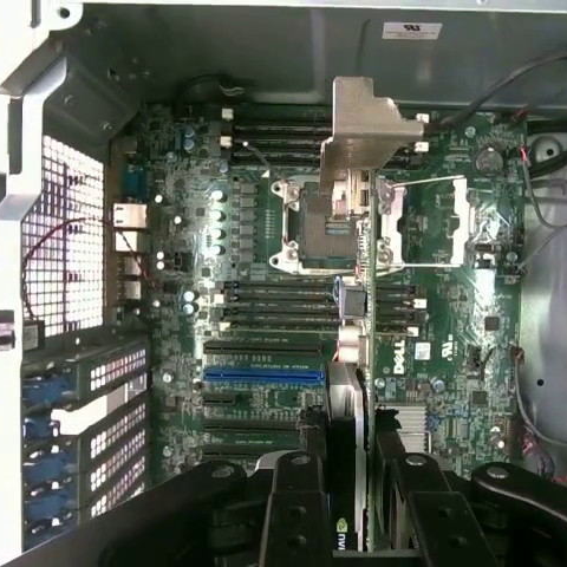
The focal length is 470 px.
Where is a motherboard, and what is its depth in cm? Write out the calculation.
Position in the image: (249, 312)
Endpoints: (150, 294), (519, 294)
Size in the image = 519 - 150 = 369 px
True size ≈ 28.3 cm
Depth = focal length * true size / size in the image = 470 * 28.3 / 369 = 36.0 cm
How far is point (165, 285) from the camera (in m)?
0.352
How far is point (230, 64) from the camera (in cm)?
29.4
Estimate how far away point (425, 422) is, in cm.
35.6
